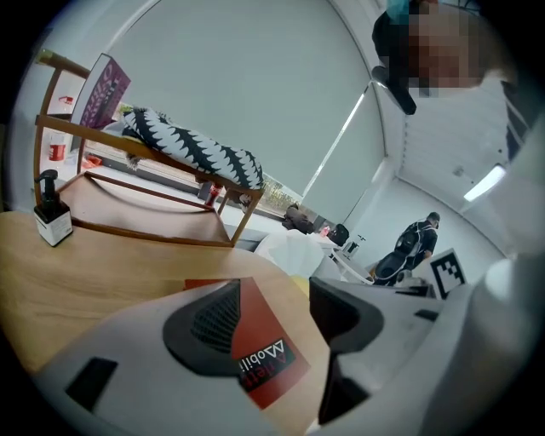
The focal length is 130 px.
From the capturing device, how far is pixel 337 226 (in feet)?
7.606

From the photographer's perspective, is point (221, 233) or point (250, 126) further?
point (250, 126)

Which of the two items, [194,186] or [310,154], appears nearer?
[194,186]

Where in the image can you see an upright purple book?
(103, 89)

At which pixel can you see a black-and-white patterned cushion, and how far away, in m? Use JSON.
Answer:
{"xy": [197, 154], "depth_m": 0.209}

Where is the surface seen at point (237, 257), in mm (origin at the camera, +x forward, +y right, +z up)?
(422, -129, -132)

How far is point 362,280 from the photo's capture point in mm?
1018

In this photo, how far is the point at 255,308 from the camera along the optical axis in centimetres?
24.7

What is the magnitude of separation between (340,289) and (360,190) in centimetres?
271.6

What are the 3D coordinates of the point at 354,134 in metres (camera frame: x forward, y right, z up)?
(1.231, 0.961, 1.018)

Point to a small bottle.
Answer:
(51,214)

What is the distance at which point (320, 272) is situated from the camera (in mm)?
1028

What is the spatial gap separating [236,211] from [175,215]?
21.20 inches

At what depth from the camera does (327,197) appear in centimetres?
158.8

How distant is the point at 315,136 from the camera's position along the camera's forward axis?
0.973 metres

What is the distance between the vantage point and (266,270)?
450mm

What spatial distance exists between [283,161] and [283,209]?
2.206 feet

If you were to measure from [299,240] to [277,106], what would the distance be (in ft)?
3.301

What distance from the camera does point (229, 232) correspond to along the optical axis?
0.774 metres

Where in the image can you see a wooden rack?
(146, 226)
